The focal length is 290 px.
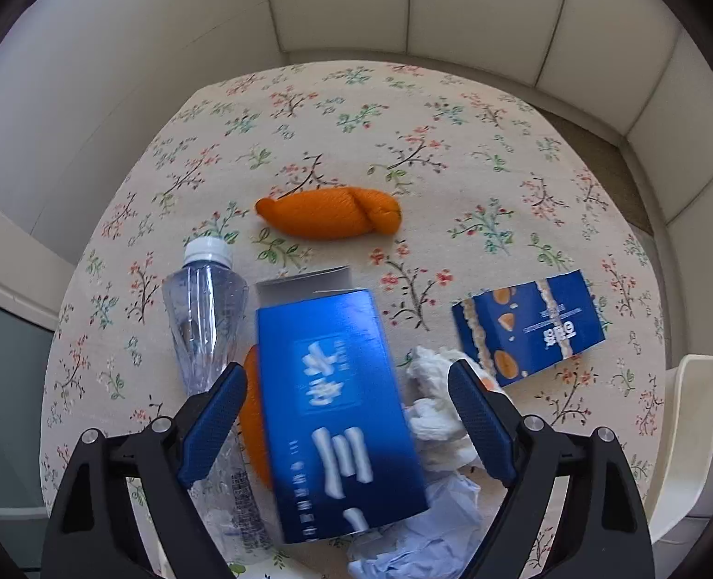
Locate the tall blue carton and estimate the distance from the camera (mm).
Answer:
[335,410], 103 mm

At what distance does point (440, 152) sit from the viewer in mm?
209

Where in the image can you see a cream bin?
(691, 429)

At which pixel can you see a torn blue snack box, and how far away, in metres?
[529, 329], 0.145 metres

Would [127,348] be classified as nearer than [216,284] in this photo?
No

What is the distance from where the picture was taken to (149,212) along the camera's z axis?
0.681 feet

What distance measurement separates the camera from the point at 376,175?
20.2 cm

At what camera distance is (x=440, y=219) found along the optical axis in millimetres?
193

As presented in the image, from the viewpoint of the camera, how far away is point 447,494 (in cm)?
9.8

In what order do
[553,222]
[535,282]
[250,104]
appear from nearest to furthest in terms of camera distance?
[535,282]
[553,222]
[250,104]

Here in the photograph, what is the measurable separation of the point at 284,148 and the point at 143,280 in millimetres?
160

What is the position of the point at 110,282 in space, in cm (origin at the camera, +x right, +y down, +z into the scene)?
(-21.7, -0.6, 18.3)

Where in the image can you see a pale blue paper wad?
(428,554)

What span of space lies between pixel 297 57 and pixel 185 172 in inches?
31.86

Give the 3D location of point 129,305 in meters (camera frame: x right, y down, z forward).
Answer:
(-0.181, 0.013, 0.176)

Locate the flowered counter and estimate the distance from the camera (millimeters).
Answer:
(446, 124), 222 millimeters

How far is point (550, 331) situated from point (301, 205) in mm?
175

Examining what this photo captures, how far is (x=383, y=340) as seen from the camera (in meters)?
0.123

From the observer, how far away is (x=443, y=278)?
177 millimetres

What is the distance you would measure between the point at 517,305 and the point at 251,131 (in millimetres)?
264

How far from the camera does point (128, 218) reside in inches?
8.24

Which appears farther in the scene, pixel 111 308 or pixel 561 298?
pixel 111 308
